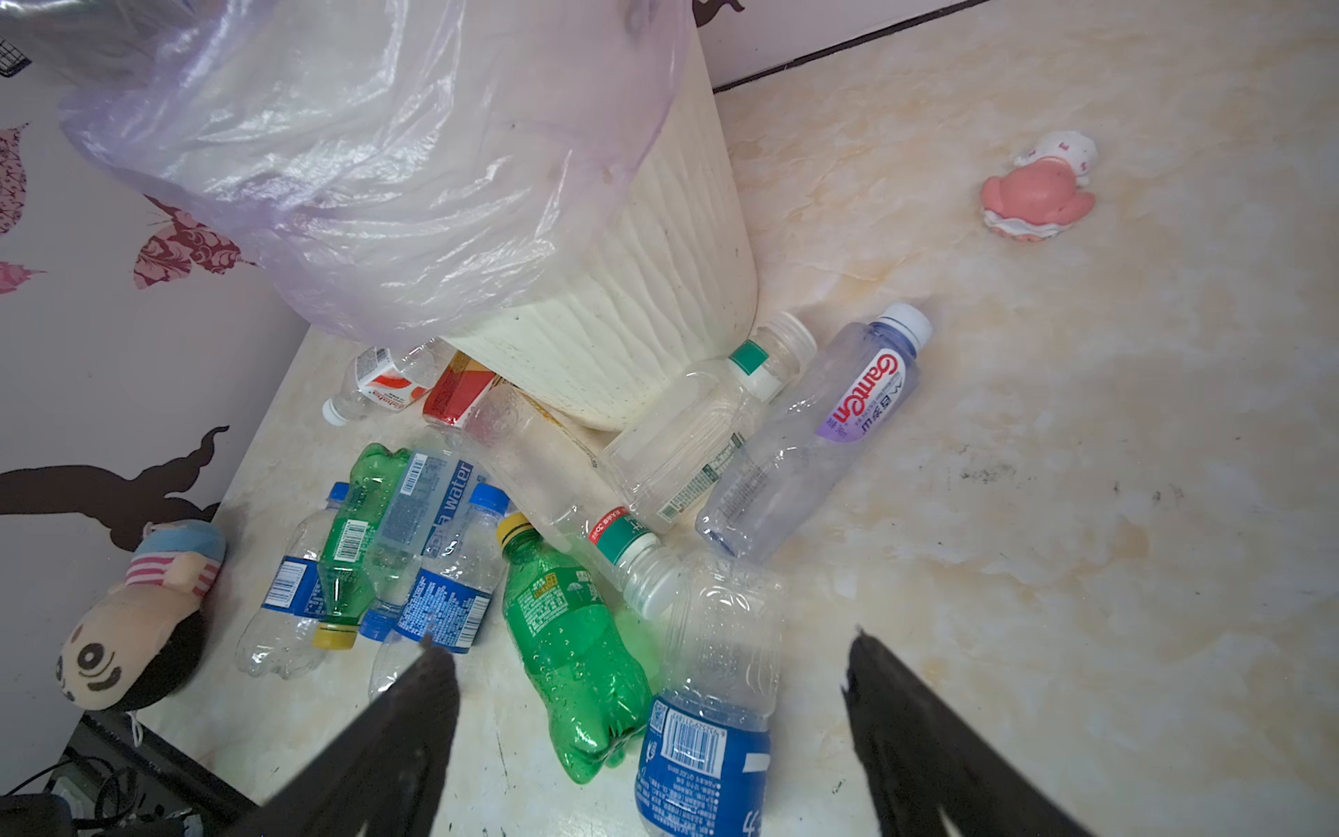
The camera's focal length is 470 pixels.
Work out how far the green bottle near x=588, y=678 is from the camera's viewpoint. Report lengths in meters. 0.274 m
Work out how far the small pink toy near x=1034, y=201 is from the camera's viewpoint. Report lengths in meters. 0.298 m
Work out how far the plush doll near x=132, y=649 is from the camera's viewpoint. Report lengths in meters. 0.451 m
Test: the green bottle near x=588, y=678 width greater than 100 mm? no
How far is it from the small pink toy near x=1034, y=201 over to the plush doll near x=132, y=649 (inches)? 32.8 in
